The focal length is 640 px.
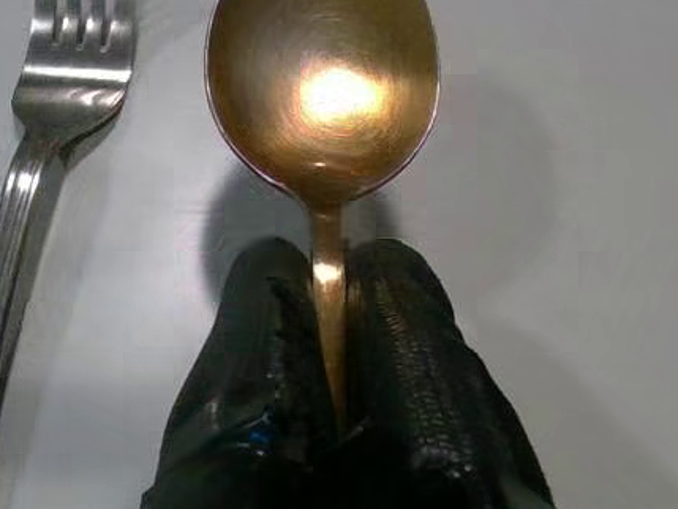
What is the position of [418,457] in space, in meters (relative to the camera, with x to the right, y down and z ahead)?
(0.007, 0.019, 0.063)

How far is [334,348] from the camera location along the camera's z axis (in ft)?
0.294

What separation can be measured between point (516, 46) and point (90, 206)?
11.3cm

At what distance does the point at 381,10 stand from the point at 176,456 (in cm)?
8.5

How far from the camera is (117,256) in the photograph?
0.123m

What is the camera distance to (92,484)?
103 mm

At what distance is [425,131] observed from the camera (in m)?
0.115

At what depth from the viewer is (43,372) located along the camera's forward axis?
11.0 centimetres

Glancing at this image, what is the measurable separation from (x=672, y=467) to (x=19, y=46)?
6.37 inches

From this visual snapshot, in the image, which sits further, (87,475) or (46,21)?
(46,21)

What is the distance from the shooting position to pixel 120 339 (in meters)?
0.115

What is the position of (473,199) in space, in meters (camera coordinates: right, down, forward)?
(0.029, -0.012, 0.141)

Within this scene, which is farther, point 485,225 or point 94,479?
point 485,225

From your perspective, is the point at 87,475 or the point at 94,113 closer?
the point at 87,475

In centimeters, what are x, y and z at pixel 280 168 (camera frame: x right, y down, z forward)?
(-1.0, -1.5, 11.2)

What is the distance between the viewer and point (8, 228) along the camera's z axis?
122mm

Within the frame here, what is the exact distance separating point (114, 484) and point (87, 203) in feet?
0.183

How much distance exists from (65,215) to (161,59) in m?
0.048

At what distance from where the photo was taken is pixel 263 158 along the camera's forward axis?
0.112 metres

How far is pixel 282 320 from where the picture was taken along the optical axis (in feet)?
0.248

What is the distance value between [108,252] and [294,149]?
0.142ft
